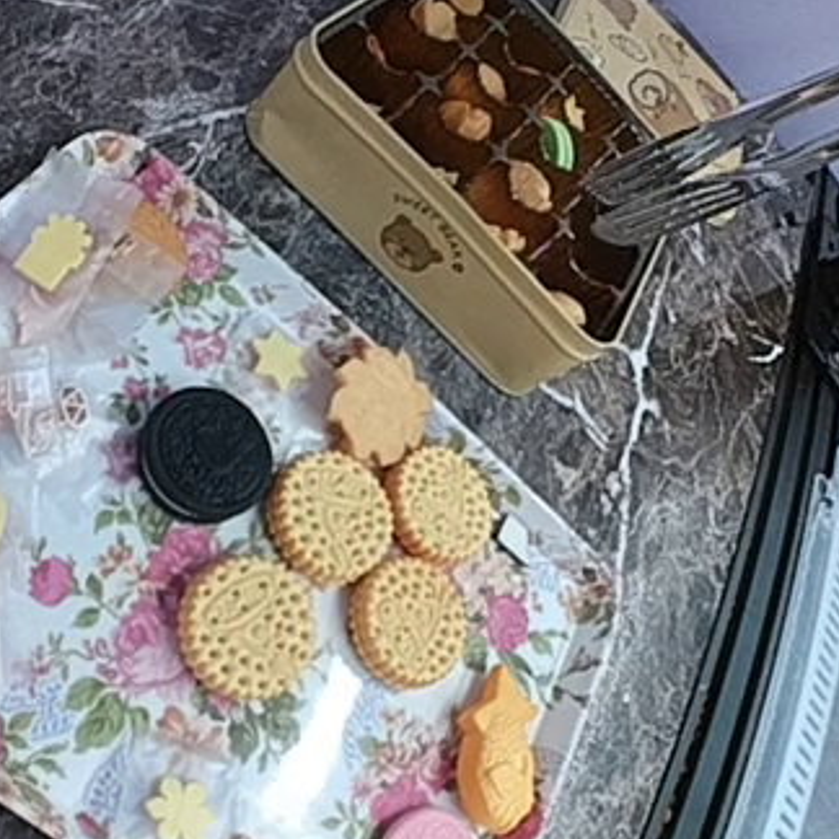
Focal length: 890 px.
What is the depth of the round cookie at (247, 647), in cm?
28.6
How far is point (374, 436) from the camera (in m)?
0.33
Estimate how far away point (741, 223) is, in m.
0.59
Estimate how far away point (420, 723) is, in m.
0.32
